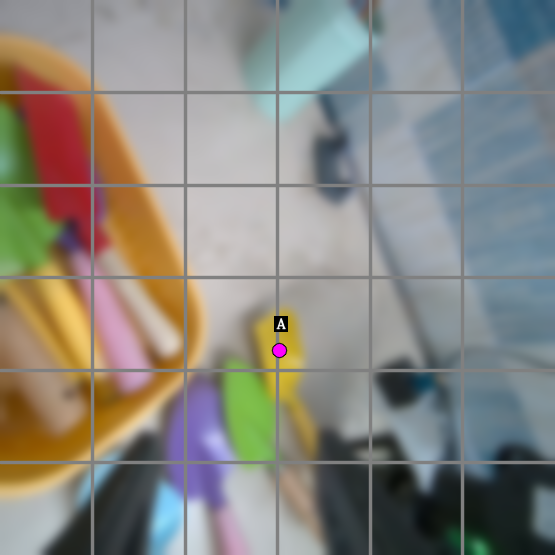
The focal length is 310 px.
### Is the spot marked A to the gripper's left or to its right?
right

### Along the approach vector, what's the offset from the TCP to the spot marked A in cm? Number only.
20.1

